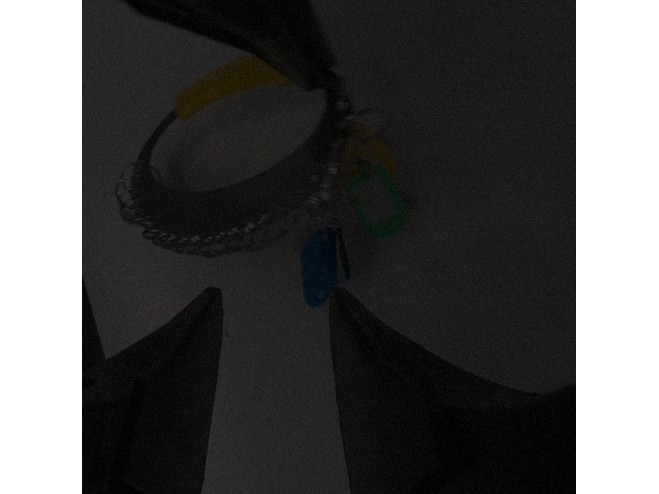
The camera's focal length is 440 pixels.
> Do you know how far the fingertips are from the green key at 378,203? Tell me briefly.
About 8.8 centimetres straight-line.
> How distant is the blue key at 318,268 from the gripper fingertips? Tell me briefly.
Approximately 6.6 centimetres.
